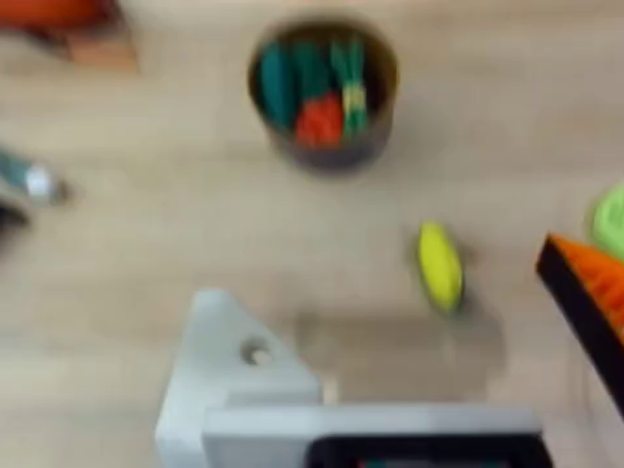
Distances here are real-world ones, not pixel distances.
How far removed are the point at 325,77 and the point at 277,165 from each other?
107 millimetres

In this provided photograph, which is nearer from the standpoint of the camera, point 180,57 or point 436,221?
point 436,221

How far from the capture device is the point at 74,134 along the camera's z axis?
55.4 cm

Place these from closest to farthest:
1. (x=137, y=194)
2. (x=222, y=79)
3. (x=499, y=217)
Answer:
1. (x=499, y=217)
2. (x=137, y=194)
3. (x=222, y=79)

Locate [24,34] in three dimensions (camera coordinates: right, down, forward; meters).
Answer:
(-0.364, -0.252, 0.607)

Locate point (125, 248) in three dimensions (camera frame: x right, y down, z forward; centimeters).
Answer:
(-19.7, 1.6, 50.4)

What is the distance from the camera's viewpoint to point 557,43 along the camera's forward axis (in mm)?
542

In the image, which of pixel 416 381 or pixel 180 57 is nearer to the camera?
pixel 416 381

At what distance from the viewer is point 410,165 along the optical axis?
0.507m

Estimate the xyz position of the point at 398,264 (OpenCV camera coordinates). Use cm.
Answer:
(8.7, 3.1, 47.5)

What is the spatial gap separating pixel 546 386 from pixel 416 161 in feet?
0.832

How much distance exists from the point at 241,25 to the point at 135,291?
0.347 meters

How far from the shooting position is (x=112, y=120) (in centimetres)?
55.7

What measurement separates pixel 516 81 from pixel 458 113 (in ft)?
0.259

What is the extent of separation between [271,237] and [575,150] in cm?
33.4

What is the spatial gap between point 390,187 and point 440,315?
0.464ft

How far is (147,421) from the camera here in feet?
1.479

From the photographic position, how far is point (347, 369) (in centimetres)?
44.9

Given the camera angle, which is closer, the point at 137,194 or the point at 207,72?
the point at 137,194

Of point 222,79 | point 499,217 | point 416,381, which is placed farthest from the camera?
point 222,79

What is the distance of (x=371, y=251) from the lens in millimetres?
481

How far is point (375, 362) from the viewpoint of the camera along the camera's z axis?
1.473ft

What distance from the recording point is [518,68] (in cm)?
53.5
